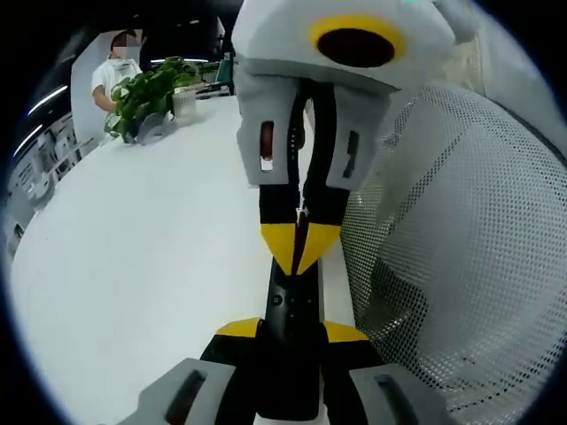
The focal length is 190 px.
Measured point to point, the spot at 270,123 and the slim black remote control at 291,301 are 112 mm apart.
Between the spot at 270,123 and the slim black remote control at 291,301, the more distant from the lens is the slim black remote control at 291,301.
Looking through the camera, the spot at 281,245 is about 118 mm away.
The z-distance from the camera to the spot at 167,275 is 137 mm.
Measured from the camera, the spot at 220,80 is 1177 mm away.
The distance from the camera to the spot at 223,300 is 131 mm.
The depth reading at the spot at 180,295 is 127 mm.
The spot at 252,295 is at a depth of 137 mm.
